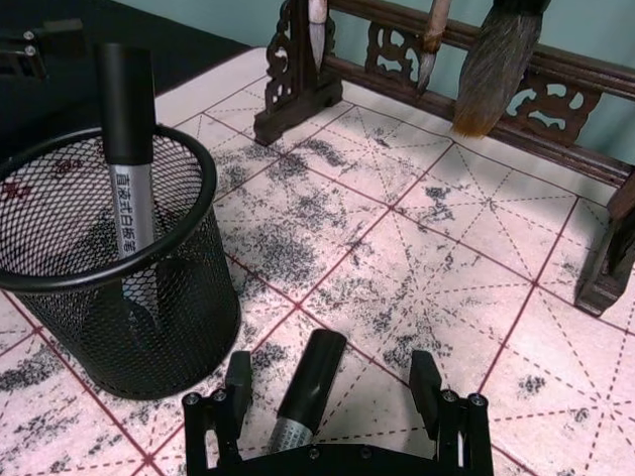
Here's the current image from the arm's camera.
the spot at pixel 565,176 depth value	0.303 m.
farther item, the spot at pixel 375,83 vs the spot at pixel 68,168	The spot at pixel 375,83.
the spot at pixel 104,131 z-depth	0.156 m.
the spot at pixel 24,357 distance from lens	0.200 m.
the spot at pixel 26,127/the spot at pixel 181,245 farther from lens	The spot at pixel 26,127.
